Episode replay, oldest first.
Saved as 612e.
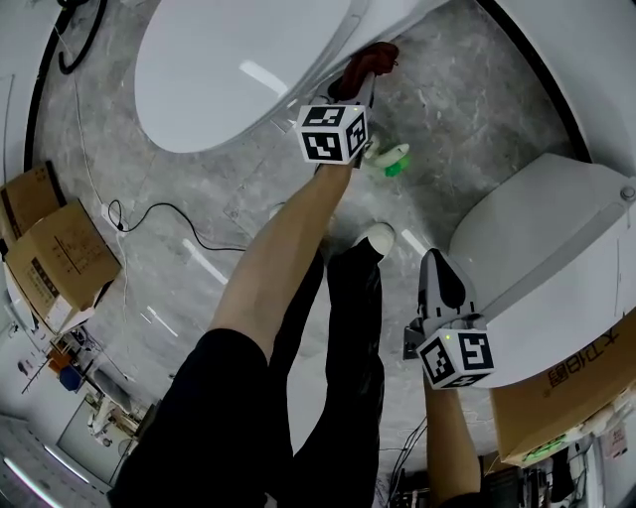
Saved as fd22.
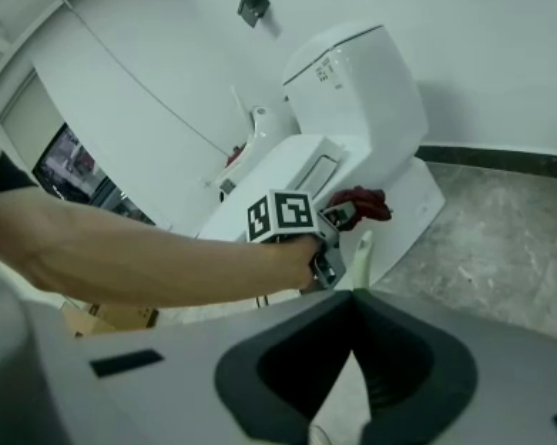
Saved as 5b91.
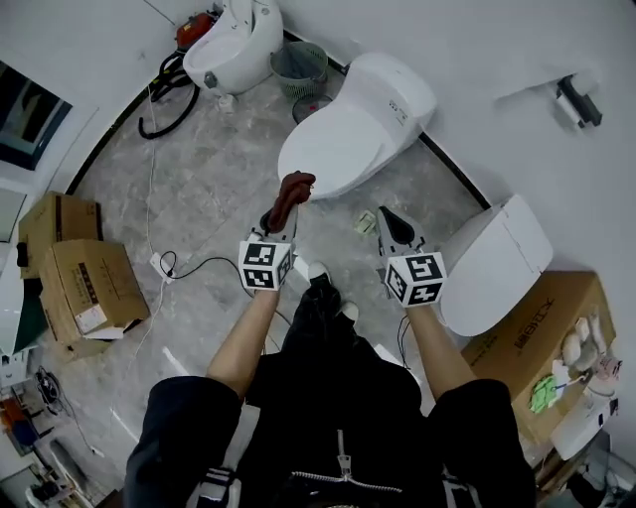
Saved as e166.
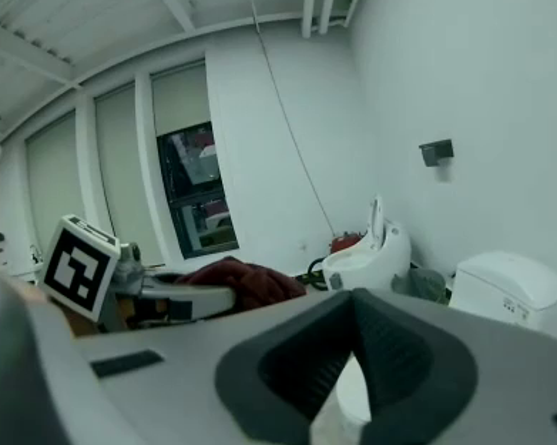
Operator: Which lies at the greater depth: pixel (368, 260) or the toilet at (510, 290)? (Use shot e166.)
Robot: pixel (368, 260)
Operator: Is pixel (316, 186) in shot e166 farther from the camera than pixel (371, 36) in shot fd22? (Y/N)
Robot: Y
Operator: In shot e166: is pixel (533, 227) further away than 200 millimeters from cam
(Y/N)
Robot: Y
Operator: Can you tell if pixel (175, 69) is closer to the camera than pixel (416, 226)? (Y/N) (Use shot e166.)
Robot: N
